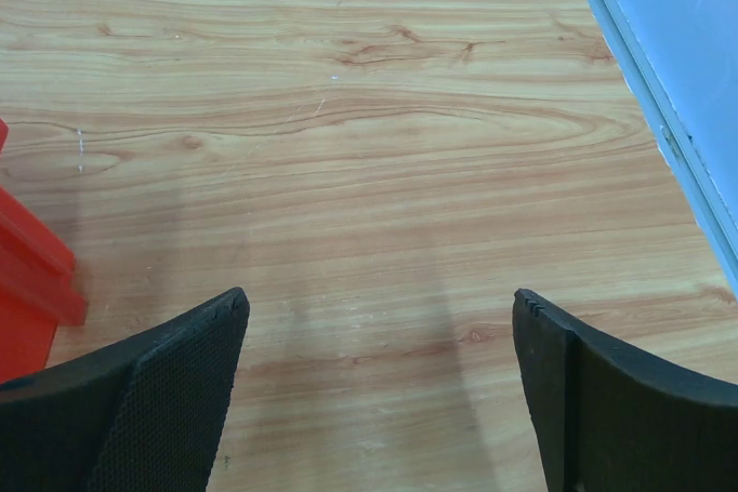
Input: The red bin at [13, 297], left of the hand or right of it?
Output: left
